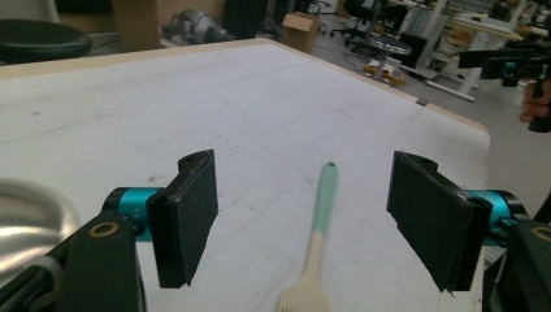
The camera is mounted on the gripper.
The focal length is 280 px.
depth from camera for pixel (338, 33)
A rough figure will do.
435 cm

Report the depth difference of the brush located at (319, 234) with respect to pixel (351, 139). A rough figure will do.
-14 cm

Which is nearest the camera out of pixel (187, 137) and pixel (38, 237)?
Pixel (38, 237)

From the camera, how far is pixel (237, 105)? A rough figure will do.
39 cm

